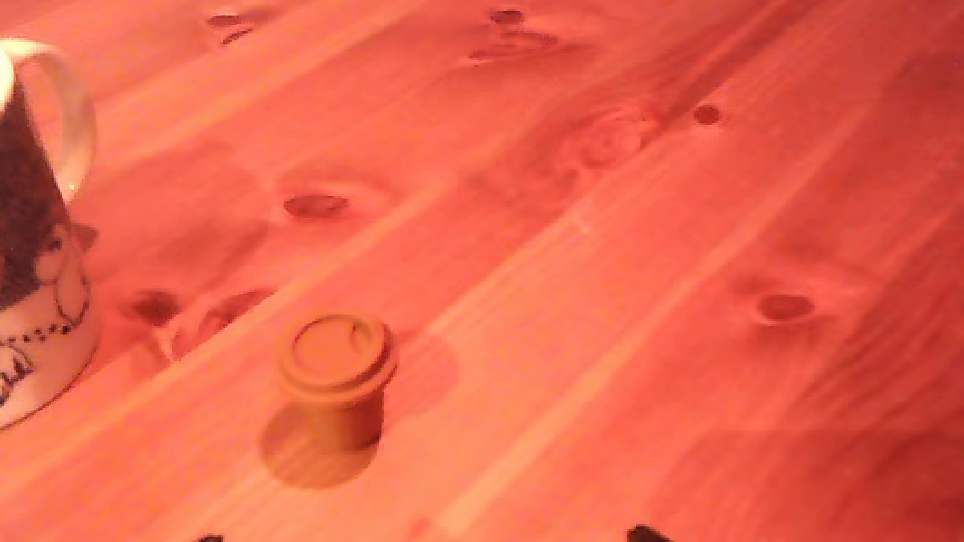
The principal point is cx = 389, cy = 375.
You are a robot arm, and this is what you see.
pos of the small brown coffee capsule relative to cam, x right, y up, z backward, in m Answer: (-0.012, 0.004, -0.194)
